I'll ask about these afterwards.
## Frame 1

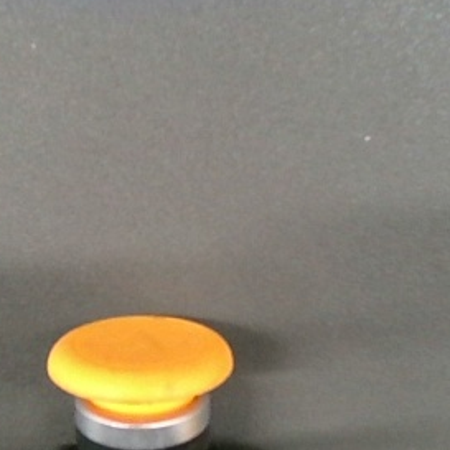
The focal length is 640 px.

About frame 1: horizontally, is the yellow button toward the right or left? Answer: Left.
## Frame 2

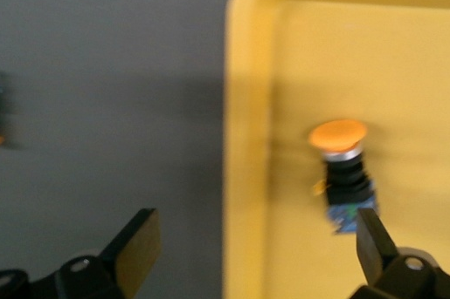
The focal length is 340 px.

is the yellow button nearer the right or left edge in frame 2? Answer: Right.
